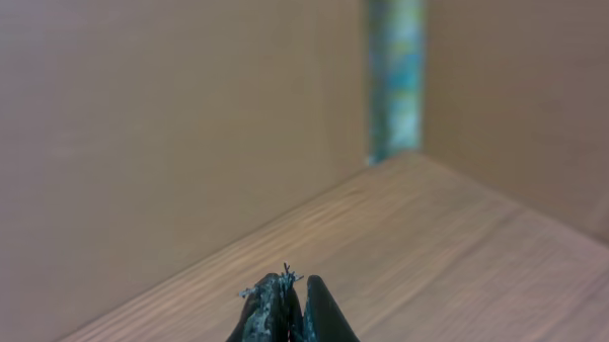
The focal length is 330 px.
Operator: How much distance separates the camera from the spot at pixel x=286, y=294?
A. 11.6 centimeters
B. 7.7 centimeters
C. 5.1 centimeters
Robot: B. 7.7 centimeters
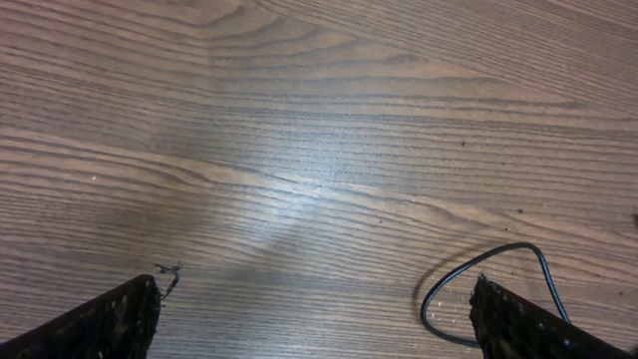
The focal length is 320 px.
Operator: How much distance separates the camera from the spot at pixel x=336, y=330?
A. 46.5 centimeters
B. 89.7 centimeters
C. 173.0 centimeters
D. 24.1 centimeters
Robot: D. 24.1 centimeters
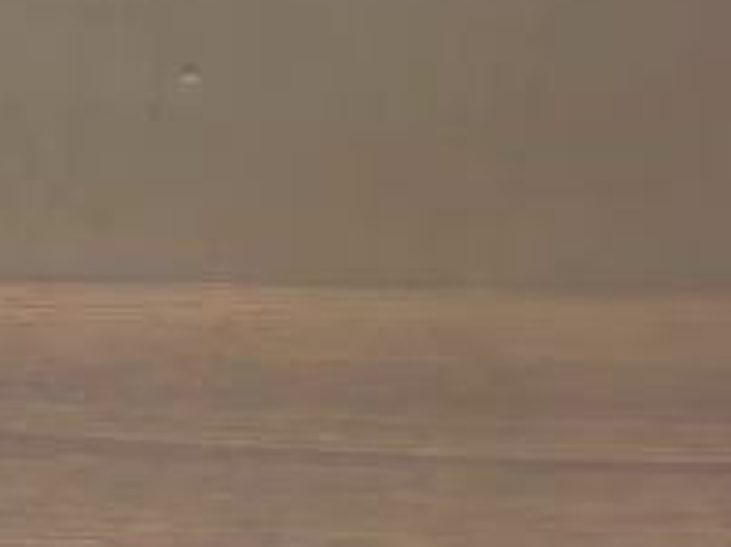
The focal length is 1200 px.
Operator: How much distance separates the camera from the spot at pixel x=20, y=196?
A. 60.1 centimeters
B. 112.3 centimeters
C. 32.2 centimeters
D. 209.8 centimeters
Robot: A. 60.1 centimeters
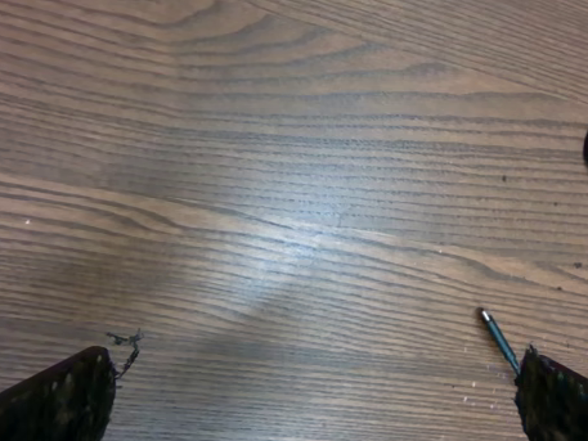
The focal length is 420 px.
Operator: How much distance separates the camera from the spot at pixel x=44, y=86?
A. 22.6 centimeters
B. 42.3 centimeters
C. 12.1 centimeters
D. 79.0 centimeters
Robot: A. 22.6 centimeters
